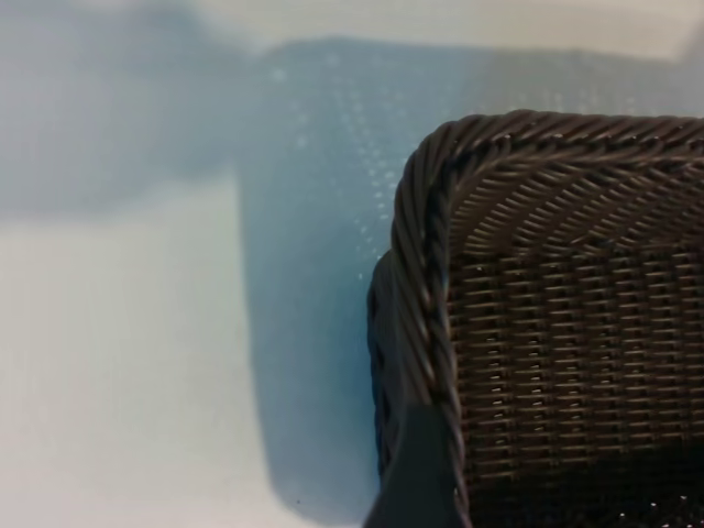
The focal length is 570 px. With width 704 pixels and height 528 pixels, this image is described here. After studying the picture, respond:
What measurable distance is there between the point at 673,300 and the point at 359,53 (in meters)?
0.177

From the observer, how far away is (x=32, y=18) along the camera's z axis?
0.628ft

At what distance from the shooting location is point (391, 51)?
237 millimetres

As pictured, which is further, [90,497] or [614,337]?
[614,337]

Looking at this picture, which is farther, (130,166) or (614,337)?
(614,337)

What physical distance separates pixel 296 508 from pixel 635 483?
14.9 cm

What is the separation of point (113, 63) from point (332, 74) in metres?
0.080

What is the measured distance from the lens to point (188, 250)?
8.04 inches

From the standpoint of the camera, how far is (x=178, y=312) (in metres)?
0.201

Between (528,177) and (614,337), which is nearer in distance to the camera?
(528,177)

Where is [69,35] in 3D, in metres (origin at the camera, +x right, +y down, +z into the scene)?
(-0.098, -0.073, 0.195)

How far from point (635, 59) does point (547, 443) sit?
7.58 inches

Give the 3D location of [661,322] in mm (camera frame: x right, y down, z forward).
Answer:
(135, 33, 256)

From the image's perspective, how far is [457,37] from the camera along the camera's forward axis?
0.249 metres

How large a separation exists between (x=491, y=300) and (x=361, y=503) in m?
0.094

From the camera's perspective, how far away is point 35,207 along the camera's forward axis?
7.42 inches

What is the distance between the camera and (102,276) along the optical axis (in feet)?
0.636

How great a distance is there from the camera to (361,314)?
0.737 ft

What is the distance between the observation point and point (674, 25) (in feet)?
0.984

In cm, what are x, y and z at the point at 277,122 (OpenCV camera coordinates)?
(-3.1, -4.8, 21.8)
